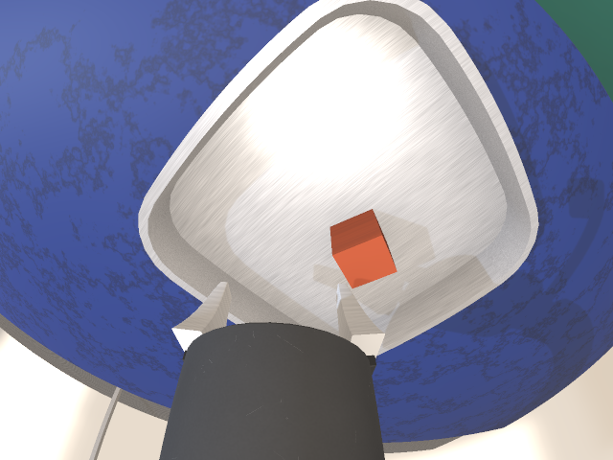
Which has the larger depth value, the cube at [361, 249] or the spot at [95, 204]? the spot at [95, 204]
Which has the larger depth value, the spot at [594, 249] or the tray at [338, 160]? the spot at [594, 249]
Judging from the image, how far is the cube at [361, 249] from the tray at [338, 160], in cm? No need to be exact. 5 centimeters
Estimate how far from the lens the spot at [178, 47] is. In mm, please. 115 millimeters
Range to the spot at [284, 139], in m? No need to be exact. 0.14 meters
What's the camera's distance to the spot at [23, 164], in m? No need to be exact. 0.15 meters
